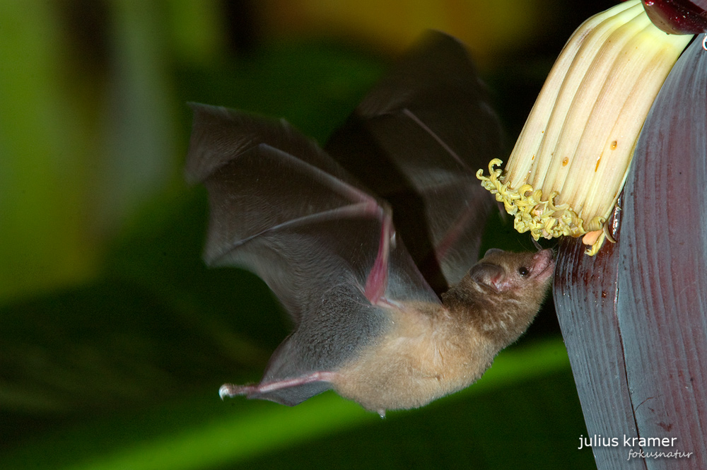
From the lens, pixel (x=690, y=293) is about thirteen centimetres away.
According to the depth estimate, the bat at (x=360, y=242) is eighteen centimetres from the camera.
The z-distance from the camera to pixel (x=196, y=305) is twenty-three centimetres.
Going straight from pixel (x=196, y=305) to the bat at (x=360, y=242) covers seven centimetres.
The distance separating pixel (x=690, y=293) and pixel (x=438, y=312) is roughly seven centimetres.
